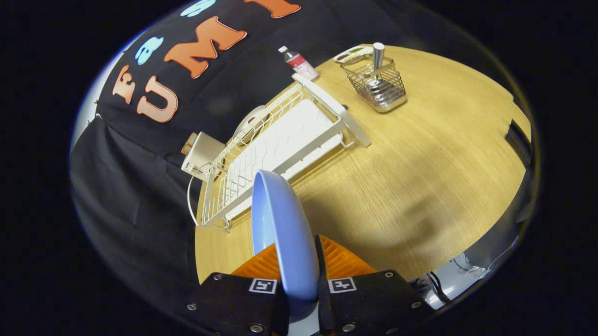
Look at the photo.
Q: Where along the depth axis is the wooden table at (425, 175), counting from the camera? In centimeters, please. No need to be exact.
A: 17 cm.
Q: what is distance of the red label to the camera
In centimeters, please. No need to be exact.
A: 40 cm.
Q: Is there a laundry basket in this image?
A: Nope.
